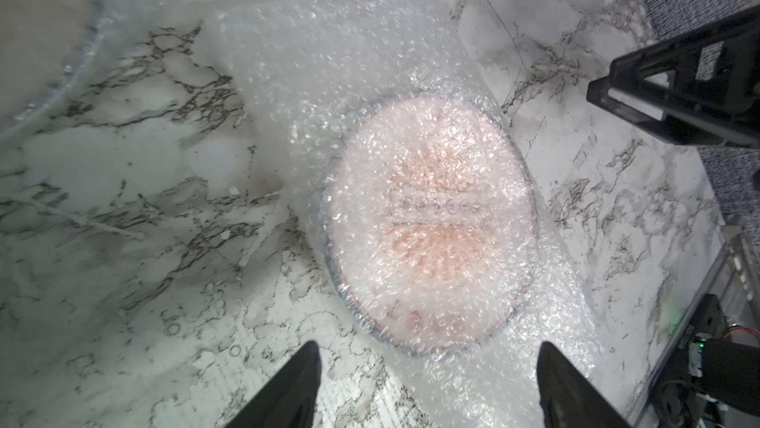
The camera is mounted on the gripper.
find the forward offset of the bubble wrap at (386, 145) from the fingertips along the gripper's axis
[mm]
122 mm

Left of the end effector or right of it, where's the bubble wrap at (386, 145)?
left

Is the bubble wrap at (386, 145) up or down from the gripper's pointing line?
up

